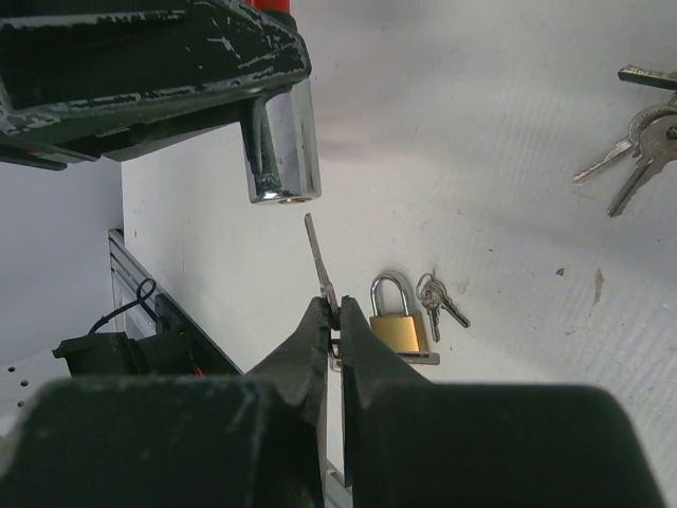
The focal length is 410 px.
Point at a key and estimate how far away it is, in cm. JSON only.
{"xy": [659, 137], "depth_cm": 15.2}
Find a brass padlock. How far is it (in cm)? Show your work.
Location: (400, 330)
Edge pixels: (383, 274), (404, 351)
Size in the image = sqrt((404 - 383)**2 + (351 - 274)**2) = 80 px
Physical size ~ 5.0 cm
Distance = focal length * physical size / size in the image = 410 * 5.0 / 80 = 25.6 cm
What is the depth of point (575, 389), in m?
0.034
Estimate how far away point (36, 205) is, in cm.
60.7
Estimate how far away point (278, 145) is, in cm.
12.9
